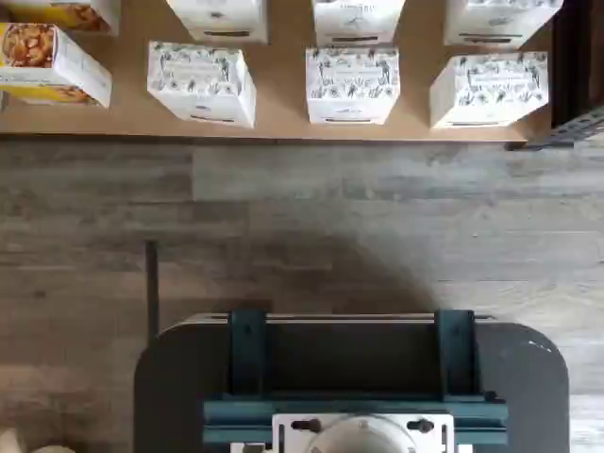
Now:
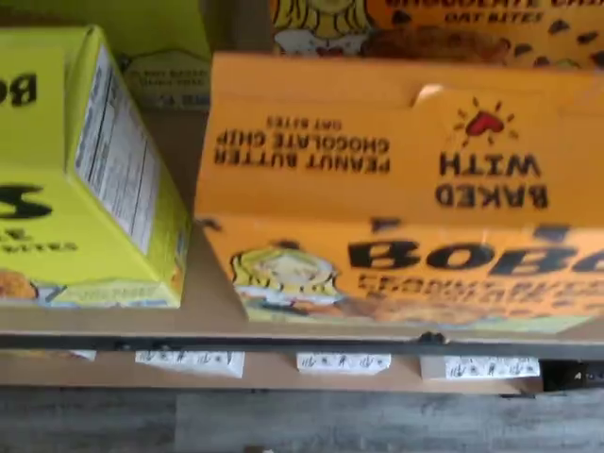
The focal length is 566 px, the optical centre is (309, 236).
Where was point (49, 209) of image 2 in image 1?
out of view
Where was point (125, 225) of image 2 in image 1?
out of view
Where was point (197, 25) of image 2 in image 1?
out of view
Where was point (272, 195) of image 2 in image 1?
out of view
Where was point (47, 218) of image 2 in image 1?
out of view
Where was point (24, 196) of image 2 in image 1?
out of view
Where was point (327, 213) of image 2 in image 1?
out of view
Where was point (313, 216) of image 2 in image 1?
out of view
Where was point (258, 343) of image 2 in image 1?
out of view
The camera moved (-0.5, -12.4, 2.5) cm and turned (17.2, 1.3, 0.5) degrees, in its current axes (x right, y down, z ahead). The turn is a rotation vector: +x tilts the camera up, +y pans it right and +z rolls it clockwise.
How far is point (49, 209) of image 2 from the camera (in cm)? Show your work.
Same point in image 1: out of view, so can't triangulate
Depth by eye ≈ 17.3 cm
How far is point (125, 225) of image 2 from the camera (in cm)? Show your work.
Same point in image 1: out of view, so can't triangulate
Depth by eye ≈ 19.8 cm
